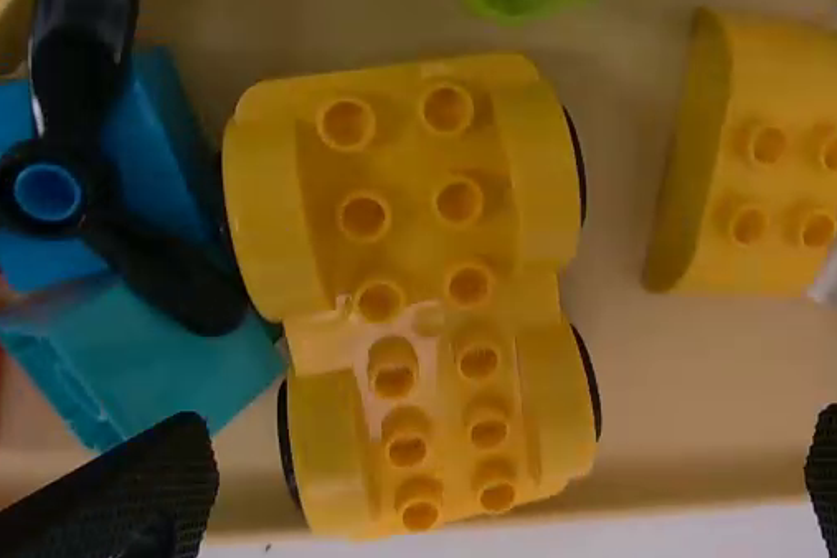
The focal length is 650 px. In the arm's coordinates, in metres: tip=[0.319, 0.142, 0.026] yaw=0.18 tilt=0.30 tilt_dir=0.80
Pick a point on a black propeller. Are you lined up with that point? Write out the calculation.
Black propeller: at (83, 124)
Spot straight below the gripper: (472, 344)
Gap right in the picture ≈ -0.059 m
Gap up in the picture ≈ 0.046 m
Picture right, in the arm's axes = (cos(yaw), sin(yaw)) = (cos(0.18), sin(0.18)) = (0.984, 0.179)
Picture up, in the arm's axes = (-sin(yaw), cos(yaw)) = (-0.179, 0.984)
Move = gap right × picture right + gap up × picture up = -0.059 × (0.984, 0.179) + 0.046 × (-0.179, 0.984) = (-0.066, 0.035) m
Goal = tip + move = (0.319, 0.142) + (-0.066, 0.035) = (0.253, 0.177) m
Length of the move = √((-0.066)² + 0.035²) = 0.075 m
Lined up (within 0.02 m)? 0.075 ≥ 0.02, so no
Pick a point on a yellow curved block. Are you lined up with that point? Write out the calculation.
Yellow curved block: at (786, 156)
Spot straight below the gripper: (472, 344)
Gap right in the picture ≈ 0.064 m
Gap up in the picture ≈ 0.034 m
Picture right, in the arm's axes = (cos(yaw), sin(yaw)) = (cos(0.18), sin(0.18)) = (0.984, 0.179)
Picture up, in the arm's axes = (-sin(yaw), cos(yaw)) = (-0.179, 0.984)
Move = gap right × picture right + gap up × picture up = 0.064 × (0.984, 0.179) + 0.034 × (-0.179, 0.984) = (0.057, 0.045) m
Goal = tip + move = (0.319, 0.142) + (0.057, 0.045) = (0.376, 0.187) m
Length of the move = √(0.057² + 0.045²) = 0.073 m
Lined up (within 0.02 m)? 0.073 ≥ 0.02, so no
